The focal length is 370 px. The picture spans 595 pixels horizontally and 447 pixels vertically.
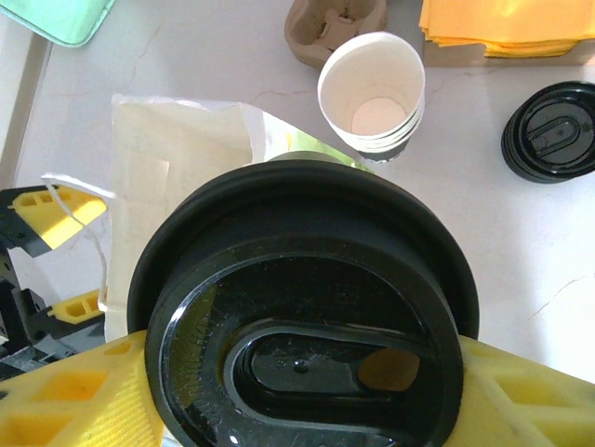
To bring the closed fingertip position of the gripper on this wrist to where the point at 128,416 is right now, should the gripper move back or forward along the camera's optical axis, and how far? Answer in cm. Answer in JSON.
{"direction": "back", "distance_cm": 2.2}

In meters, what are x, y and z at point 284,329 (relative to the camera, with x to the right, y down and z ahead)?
(-0.003, 0.023, 0.079)

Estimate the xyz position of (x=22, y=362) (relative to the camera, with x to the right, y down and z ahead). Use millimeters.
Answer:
(-180, 92, 238)

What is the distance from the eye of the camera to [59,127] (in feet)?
1.958

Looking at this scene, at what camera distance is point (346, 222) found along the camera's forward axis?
7.6 cm

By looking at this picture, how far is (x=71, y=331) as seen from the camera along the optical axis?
22.8 centimetres

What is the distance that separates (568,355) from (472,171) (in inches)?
8.58

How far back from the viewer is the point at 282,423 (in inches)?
3.37

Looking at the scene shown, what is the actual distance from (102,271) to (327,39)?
1.507 ft

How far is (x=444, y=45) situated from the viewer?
0.375 meters

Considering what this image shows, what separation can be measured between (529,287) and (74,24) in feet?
2.345

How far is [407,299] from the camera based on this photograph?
0.075 metres

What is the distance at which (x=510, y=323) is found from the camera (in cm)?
39.8

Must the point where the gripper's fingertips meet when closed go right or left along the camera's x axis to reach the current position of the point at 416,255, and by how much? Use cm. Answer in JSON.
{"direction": "right", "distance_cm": 2.5}

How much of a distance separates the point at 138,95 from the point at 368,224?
575 millimetres

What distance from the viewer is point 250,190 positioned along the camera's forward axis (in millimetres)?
83

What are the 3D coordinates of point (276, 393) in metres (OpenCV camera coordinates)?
(-0.005, 0.042, 0.089)

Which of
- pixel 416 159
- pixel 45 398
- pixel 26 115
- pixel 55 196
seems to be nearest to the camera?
pixel 45 398

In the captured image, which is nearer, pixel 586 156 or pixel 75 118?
pixel 586 156

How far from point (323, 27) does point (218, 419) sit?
465 mm

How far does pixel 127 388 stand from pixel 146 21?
63.1 centimetres

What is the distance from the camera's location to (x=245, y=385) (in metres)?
0.087

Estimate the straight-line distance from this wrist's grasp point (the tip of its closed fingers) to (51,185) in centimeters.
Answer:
29.5

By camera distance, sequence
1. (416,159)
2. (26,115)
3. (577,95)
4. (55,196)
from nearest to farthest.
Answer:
(55,196) < (577,95) < (416,159) < (26,115)

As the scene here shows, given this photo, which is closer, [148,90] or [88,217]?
[88,217]

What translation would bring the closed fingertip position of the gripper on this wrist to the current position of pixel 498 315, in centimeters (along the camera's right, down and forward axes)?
(22.4, 6.8, 30.8)
